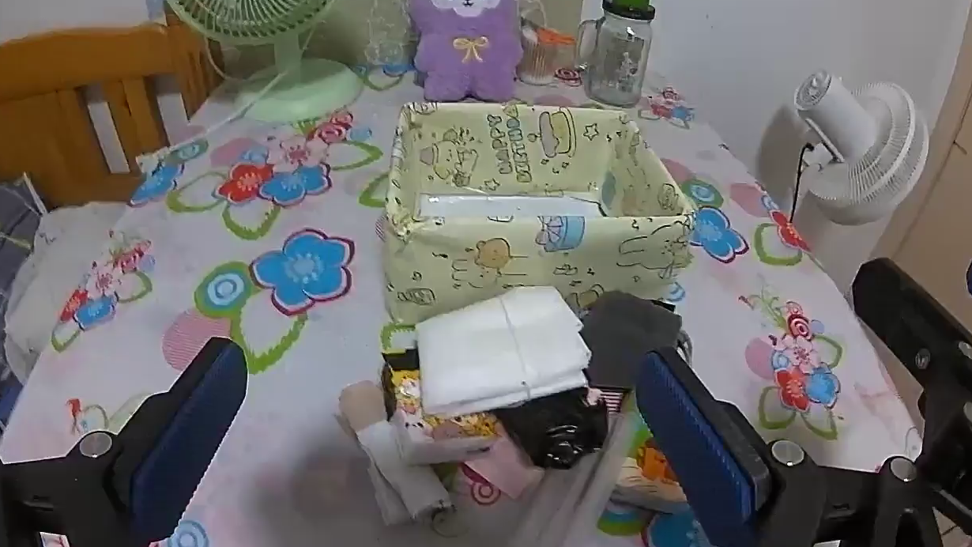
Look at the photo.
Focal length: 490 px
**Toward the white cloth near [504, 350]: does the wooden headboard near [35, 68] go closer to the camera or farther from the camera?**
Closer

**Seen from the wrist camera, is moving the white cloth near [504, 350] toward the wooden headboard near [35, 68] a move to the right or to the left?**
Left

**Could you check if the wooden headboard near [35, 68] is to the left or right of the purple plush toy near [465, 15] in this image?**
Left

